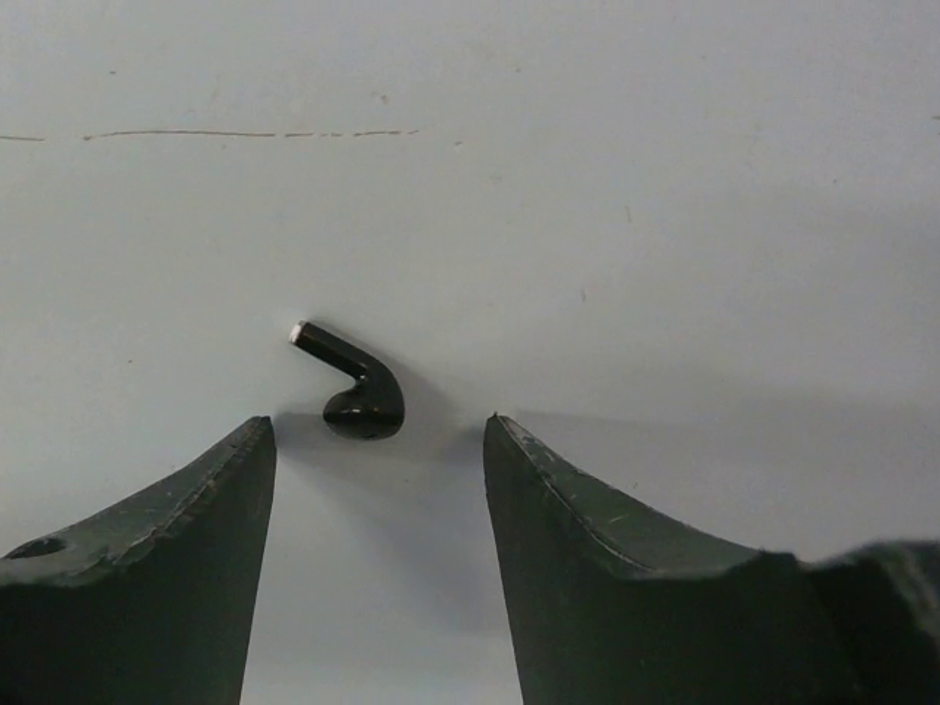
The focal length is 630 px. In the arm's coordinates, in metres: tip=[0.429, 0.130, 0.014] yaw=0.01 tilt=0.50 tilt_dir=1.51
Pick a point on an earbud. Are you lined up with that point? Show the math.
Earbud: pixel (363, 411)
Spot straight below the gripper: (377, 427)
Offset right in the image ≈ -0.003 m
Offset up in the image ≈ 0.008 m
Image right, in the arm's axes = (cos(yaw), sin(yaw)) = (cos(0.01), sin(0.01)) = (1.000, 0.010)
Image up, in the arm's axes = (-sin(yaw), cos(yaw)) = (-0.010, 1.000)
Move = offset right × image right + offset up × image up = -0.003 × (1.000, 0.010) + 0.008 × (-0.010, 1.000) = (-0.003, 0.008) m
Target = tip + move = (0.429, 0.130) + (-0.003, 0.008) = (0.426, 0.138) m
Length of the move = √((-0.003)² + 0.008²) = 0.009 m
Lined up (within 0.02 m)? 0.009 < 0.02, so yes
